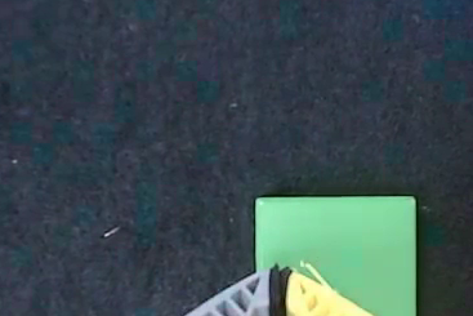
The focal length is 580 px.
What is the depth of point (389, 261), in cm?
12.7
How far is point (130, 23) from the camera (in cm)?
13.2
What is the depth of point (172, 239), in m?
0.133
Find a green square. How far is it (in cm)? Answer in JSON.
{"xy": [335, 252], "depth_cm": 12.7}
